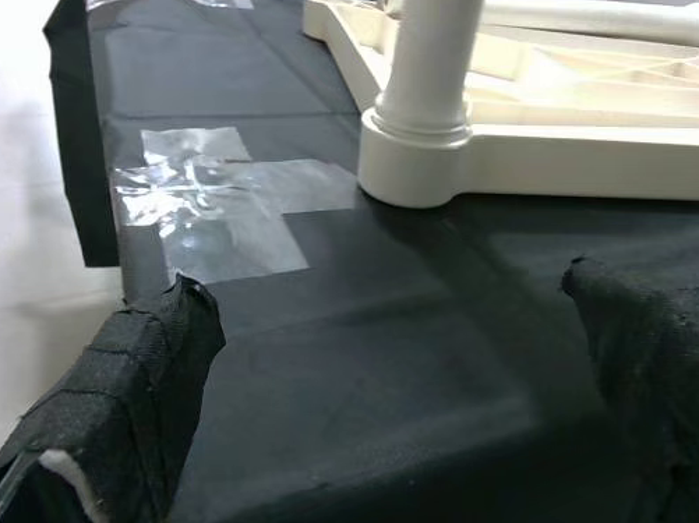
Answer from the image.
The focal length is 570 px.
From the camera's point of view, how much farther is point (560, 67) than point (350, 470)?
approximately 0.285 metres

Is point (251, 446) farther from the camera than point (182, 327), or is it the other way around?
point (251, 446)

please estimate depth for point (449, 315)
approximately 0.201 metres

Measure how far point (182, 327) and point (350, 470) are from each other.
approximately 0.079 metres

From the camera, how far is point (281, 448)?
approximately 0.149 metres

